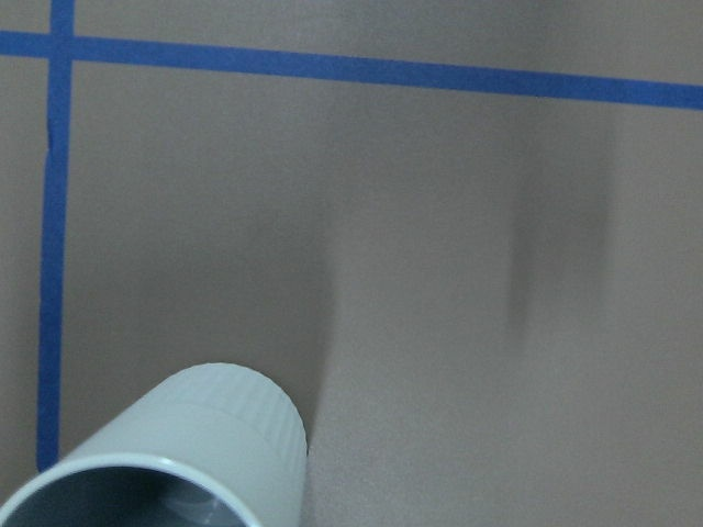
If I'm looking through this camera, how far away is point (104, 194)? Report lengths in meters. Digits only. 0.219
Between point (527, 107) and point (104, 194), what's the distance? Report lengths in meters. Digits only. 0.185
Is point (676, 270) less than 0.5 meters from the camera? yes
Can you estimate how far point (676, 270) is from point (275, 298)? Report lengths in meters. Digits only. 0.177
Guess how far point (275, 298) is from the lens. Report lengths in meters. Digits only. 0.223
